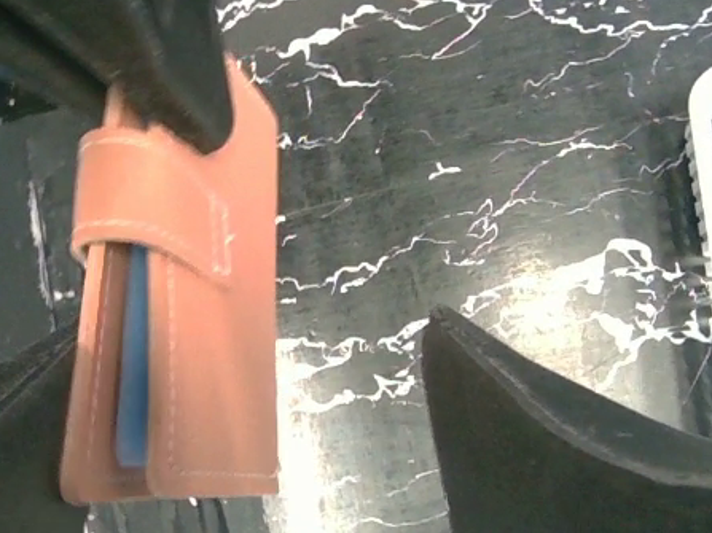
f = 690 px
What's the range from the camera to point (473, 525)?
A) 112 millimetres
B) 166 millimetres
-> A
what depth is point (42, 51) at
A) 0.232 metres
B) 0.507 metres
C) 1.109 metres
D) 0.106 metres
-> D
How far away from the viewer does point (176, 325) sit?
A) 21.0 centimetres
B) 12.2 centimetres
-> B
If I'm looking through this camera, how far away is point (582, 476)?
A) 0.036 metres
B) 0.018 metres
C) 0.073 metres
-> C
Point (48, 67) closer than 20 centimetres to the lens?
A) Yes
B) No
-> A
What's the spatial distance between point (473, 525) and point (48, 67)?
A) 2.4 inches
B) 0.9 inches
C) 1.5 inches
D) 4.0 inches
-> D
